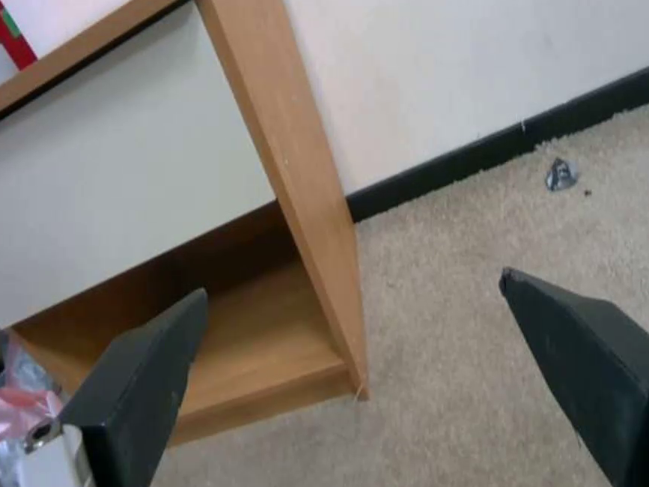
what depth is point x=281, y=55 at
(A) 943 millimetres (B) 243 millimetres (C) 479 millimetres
(C)

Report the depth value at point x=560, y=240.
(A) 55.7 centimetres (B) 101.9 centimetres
(A)

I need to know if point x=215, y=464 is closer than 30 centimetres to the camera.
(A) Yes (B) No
(B)

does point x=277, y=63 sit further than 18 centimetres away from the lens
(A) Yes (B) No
(A)

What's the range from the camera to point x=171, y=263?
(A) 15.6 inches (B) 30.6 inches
(B)

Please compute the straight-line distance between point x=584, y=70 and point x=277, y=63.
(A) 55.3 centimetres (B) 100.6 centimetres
(A)

